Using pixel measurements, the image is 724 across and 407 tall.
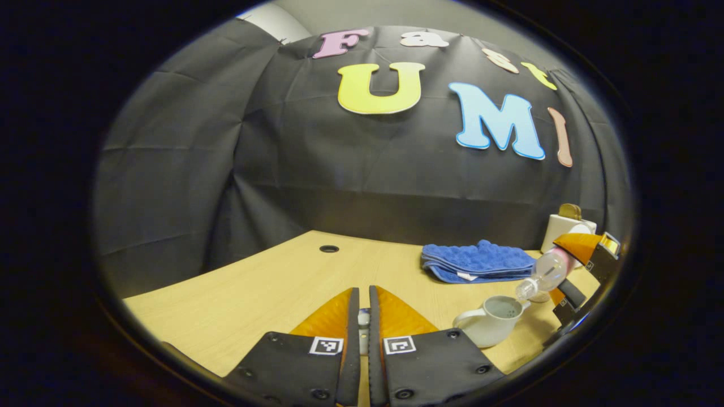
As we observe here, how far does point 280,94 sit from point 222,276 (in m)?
0.859

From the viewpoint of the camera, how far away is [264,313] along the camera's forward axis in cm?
20.2

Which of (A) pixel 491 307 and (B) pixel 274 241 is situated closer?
(A) pixel 491 307

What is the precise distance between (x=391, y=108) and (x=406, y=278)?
2.004 ft

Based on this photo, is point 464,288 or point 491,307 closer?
point 491,307

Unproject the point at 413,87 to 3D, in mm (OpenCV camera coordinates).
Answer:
(190, -517, 520)

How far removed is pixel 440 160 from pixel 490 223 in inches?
11.98

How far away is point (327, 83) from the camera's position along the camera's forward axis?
589mm

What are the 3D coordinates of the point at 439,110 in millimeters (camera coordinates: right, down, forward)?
(274, -400, 520)

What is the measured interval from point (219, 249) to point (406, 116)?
1105 mm

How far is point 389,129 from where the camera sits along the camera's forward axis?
0.570m

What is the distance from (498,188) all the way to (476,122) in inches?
10.84

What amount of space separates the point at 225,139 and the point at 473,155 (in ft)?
3.425

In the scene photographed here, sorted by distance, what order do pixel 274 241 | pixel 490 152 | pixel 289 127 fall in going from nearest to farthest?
pixel 490 152
pixel 289 127
pixel 274 241

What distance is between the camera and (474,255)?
1.367 ft

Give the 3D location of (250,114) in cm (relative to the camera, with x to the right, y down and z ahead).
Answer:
(-56.3, -54.0, 66.7)

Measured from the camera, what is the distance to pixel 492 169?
19.38 inches

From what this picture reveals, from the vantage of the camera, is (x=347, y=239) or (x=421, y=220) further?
(x=347, y=239)

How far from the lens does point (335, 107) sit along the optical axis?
595 millimetres

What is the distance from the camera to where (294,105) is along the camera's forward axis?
62.4cm

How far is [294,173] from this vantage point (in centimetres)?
66.4

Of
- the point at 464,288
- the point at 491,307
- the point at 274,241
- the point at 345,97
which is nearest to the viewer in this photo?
the point at 491,307

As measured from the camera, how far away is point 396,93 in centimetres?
53.8
